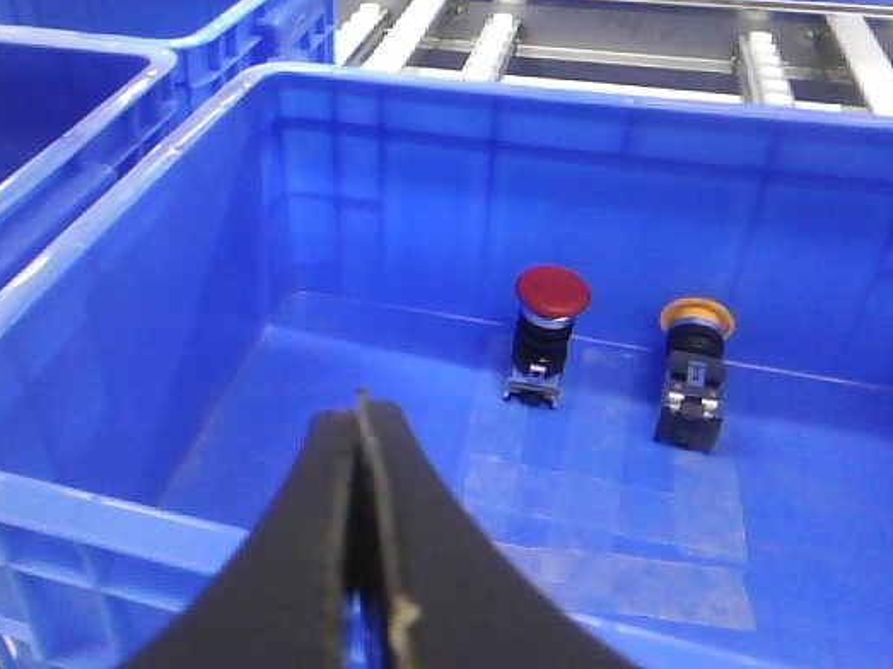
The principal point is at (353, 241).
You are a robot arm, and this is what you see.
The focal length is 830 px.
Operator: What translation vector, in centimeters, points from the camera to the red button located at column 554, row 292? Axes: x right, y forward, z up.
Robot: (10.1, 42.3, -2.6)
